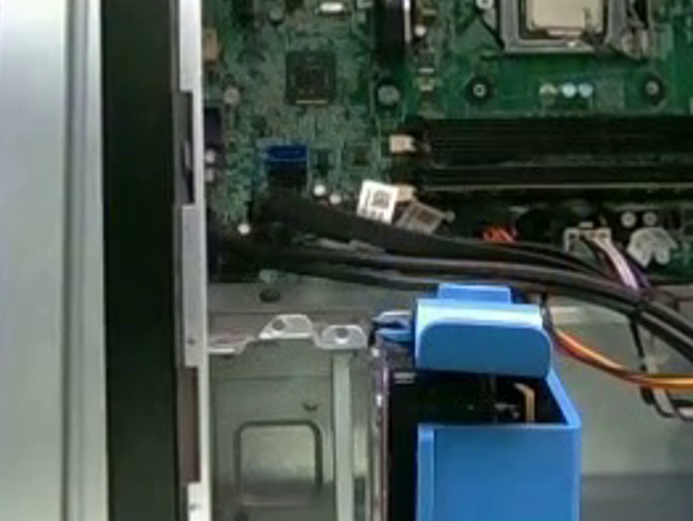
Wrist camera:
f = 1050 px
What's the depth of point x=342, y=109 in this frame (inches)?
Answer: 17.3 in
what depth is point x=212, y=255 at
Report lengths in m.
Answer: 0.426 m
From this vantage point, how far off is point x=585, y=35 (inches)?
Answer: 17.2 in
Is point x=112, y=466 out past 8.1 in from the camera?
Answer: Yes
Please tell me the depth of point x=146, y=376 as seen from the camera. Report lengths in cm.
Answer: 28.1 cm
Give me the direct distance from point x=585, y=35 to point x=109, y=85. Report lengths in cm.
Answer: 22.9 cm
